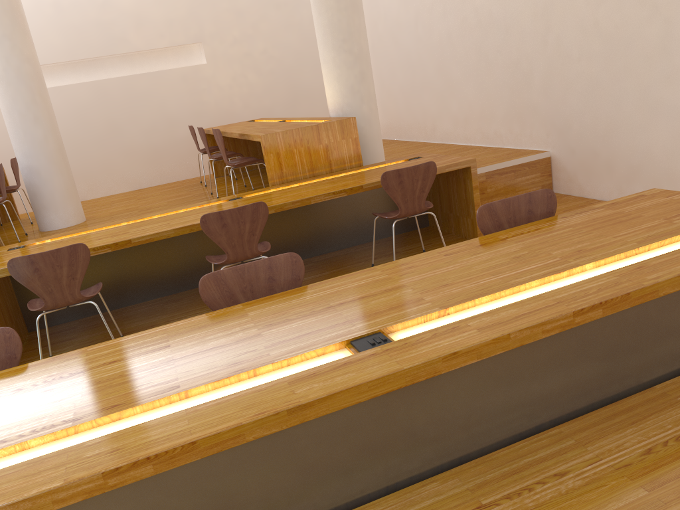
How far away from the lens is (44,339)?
379 cm

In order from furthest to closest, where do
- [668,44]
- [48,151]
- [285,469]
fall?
[48,151] → [668,44] → [285,469]

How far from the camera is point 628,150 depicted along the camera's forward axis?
440 cm

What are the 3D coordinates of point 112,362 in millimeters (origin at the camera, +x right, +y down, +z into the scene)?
(-653, 310, 1692)

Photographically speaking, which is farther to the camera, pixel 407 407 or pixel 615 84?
pixel 615 84

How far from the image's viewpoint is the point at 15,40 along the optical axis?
16.9 feet

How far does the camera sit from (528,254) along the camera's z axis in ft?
6.54

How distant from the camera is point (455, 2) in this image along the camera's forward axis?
5.99m

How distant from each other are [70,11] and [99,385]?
6.68 meters

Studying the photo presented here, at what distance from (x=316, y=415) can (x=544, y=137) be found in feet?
15.0

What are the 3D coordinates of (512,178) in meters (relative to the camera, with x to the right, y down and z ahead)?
(1.50, -0.66, 5.12)

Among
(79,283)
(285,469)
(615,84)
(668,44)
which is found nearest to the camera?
(285,469)

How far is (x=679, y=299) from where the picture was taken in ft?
5.46

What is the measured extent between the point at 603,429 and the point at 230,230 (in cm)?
227

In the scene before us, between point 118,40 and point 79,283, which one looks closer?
point 79,283

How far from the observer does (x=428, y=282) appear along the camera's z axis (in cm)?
189

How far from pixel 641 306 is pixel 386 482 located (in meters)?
0.84

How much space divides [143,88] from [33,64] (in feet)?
6.80

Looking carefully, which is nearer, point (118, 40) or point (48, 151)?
point (48, 151)

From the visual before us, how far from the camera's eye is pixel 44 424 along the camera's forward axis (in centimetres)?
140

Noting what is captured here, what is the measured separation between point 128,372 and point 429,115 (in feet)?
19.7

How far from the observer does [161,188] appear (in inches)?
286

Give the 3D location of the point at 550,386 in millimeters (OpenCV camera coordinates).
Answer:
(557, 350, 1562)
